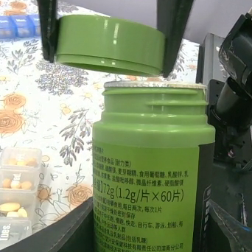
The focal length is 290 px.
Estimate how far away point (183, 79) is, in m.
0.510
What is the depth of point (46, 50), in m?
0.123
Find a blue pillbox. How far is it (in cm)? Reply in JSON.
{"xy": [11, 26], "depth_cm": 45.7}
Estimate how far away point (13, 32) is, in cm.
46.1
